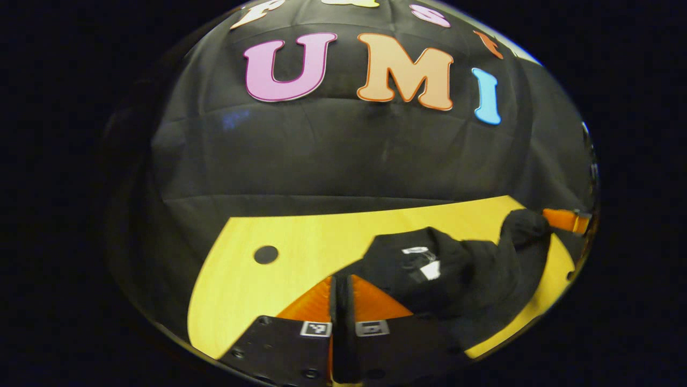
Looking through the camera, the black garment @ (456, 279) is about 200 millimetres away.
Seen from the camera, of the white neck tag @ (429, 269) and the yellow wooden table @ (241, 290) the further one is the white neck tag.
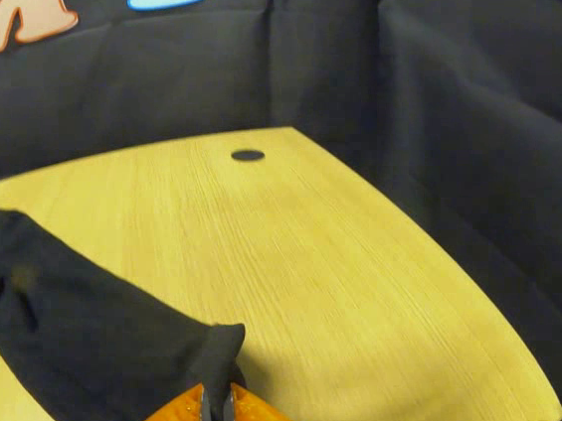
Looking through the camera, the surface at (43, 113) is about 579 millimetres away.
Seen from the camera, of the surface at (176, 367) and the surface at (379, 101) the further one is the surface at (379, 101).
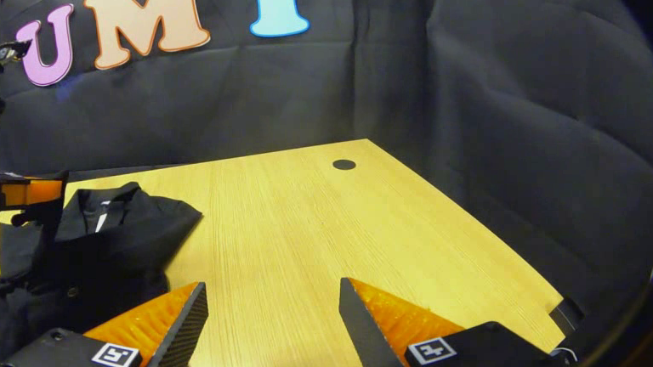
Looking through the camera, the surface at (79, 279) is about 252 millimetres away.
Seen from the camera, of the surface at (36, 161) and the garment @ (103, 265) the further one is the surface at (36, 161).
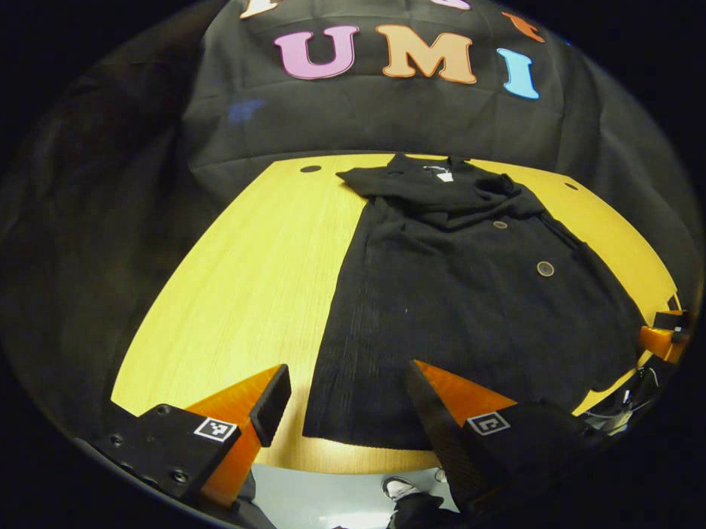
Looking through the camera, the yellow table @ (254, 278) is about 251 millimetres away.
Seen from the camera, of the surface at (278, 106) and the surface at (235, 223) the further one is the surface at (278, 106).
